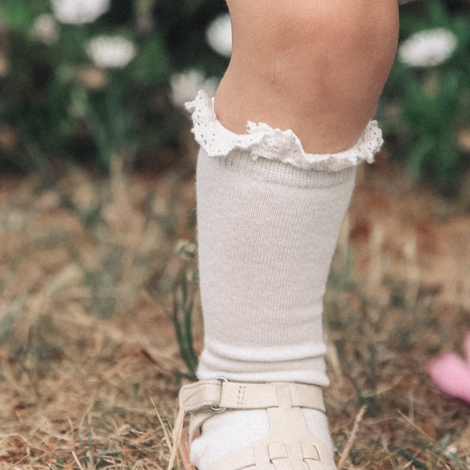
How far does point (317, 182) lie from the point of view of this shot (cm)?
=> Approx. 72.0 centimeters.
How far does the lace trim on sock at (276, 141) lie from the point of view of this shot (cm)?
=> Approx. 70.2 centimeters.
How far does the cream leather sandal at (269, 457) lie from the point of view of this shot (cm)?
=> Approx. 72.1 centimeters.
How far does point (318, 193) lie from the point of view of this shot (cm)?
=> Approx. 72.3 centimeters.
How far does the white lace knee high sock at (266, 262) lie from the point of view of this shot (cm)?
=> Approx. 72.7 centimeters.
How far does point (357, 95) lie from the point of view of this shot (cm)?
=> Approx. 71.1 centimeters.
